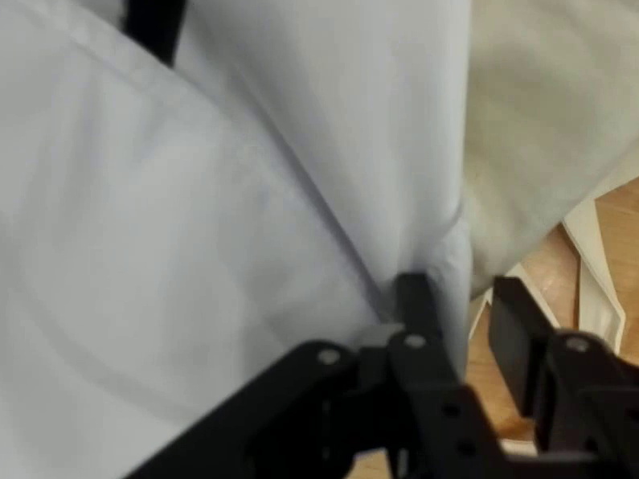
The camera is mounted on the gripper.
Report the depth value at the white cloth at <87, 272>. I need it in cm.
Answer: Around 20.7 centimeters.
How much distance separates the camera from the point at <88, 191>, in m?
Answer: I'd estimate 0.197 meters.
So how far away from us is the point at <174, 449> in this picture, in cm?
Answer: Somewhere near 9.2 centimeters.
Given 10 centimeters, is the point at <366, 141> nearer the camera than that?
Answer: no
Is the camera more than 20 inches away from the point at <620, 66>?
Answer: no
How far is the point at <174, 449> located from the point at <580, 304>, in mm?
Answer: Around 263 millimeters.
